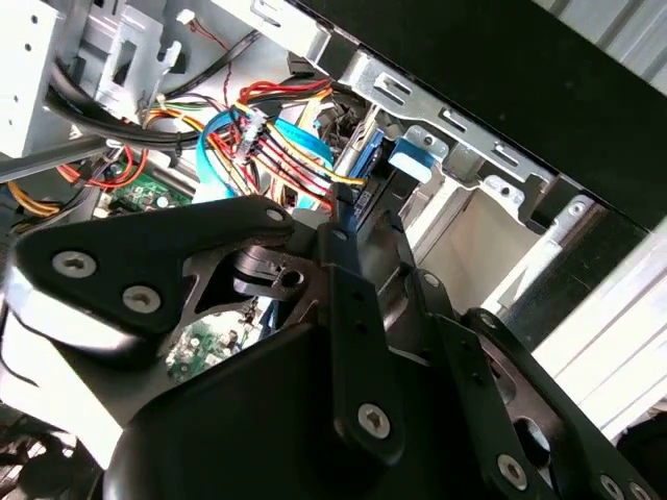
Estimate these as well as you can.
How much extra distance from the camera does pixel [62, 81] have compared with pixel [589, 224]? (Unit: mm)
about 43 mm
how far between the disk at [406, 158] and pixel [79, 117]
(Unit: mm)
about 174 mm
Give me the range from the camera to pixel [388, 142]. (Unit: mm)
about 162 mm
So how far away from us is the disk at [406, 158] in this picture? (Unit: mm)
about 153 mm
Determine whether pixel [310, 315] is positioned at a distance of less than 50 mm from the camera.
no
